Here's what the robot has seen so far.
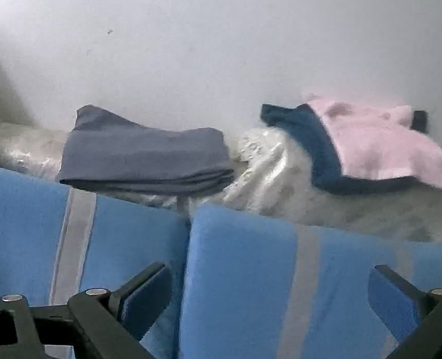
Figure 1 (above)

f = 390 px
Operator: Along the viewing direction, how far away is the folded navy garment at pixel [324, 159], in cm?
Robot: 67 centimeters
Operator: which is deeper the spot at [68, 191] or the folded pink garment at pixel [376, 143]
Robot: the folded pink garment at pixel [376, 143]
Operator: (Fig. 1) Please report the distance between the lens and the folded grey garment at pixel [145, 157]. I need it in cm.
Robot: 65 centimeters
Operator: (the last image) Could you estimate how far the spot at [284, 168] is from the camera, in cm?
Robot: 69 centimeters
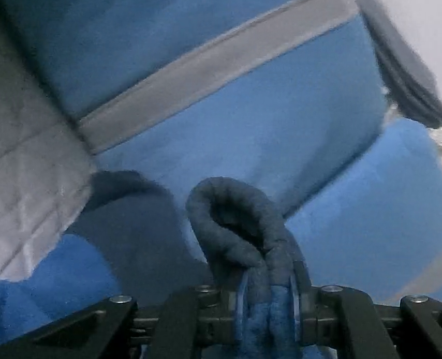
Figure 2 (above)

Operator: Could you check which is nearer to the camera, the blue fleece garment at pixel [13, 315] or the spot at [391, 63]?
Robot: the blue fleece garment at pixel [13, 315]
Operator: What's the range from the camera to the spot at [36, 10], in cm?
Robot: 30 centimeters
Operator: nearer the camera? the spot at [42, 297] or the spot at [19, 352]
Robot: the spot at [19, 352]
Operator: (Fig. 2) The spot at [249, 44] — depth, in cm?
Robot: 34 centimeters
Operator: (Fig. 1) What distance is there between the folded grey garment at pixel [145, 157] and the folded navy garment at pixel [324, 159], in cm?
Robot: 31 centimeters
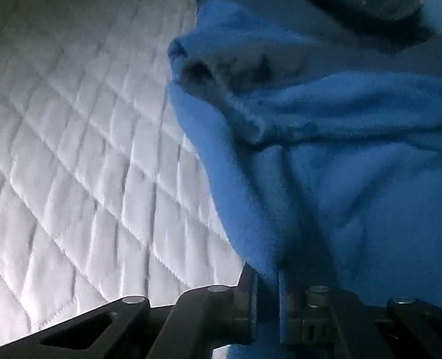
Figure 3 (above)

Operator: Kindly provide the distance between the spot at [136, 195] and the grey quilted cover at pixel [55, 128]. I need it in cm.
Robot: 10 centimeters
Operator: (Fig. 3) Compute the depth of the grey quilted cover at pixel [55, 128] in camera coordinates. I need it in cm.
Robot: 31 centimeters
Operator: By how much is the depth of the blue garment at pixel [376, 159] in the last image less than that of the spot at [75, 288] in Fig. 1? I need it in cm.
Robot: 19 centimeters
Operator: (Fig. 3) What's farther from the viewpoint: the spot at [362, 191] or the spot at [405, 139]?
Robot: the spot at [405, 139]
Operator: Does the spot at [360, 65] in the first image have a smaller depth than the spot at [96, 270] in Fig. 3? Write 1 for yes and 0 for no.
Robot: 0
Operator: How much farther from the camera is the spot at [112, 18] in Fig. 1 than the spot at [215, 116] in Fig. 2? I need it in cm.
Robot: 38 centimeters
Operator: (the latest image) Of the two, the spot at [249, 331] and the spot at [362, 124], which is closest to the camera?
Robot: the spot at [249, 331]
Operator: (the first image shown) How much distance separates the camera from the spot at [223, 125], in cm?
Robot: 83 centimeters
